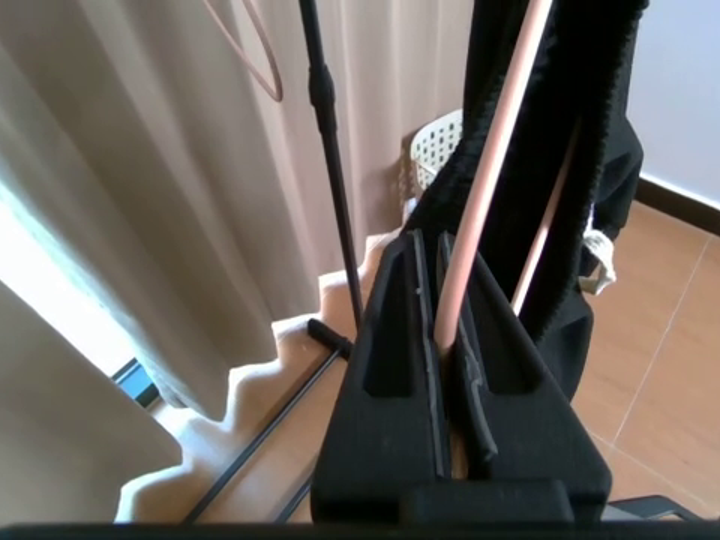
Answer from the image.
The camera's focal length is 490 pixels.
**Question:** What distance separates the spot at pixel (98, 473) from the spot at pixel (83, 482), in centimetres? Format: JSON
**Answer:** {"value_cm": 2.9}

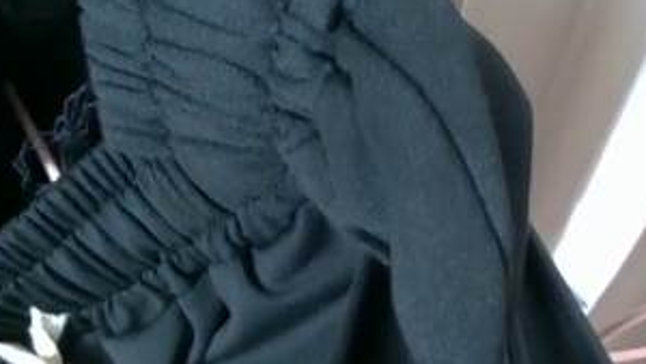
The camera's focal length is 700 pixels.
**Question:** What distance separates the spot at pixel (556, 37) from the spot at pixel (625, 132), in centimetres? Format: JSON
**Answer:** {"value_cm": 13.9}

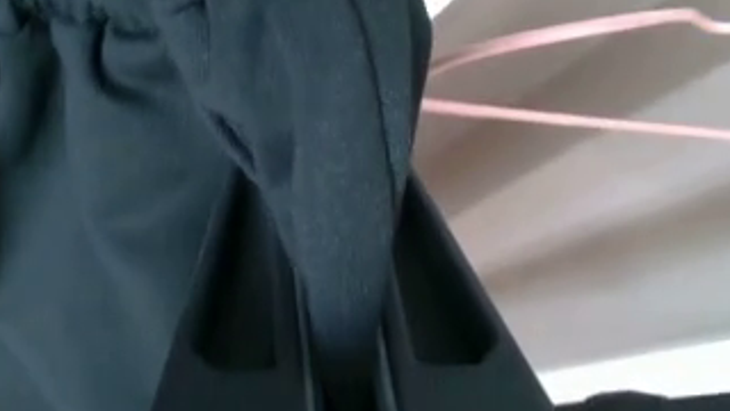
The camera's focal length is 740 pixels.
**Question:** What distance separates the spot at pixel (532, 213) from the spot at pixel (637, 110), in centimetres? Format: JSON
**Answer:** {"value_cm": 16.4}

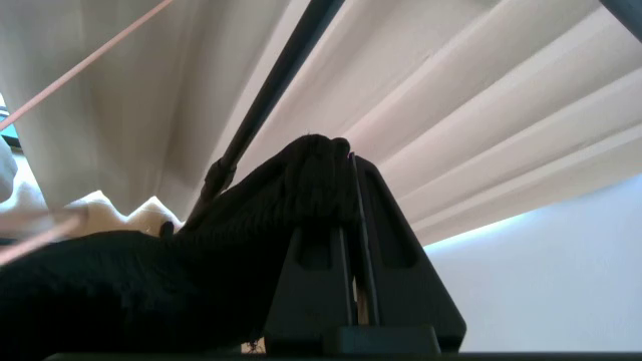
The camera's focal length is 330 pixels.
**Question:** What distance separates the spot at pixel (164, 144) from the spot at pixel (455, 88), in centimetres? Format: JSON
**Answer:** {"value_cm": 67.2}

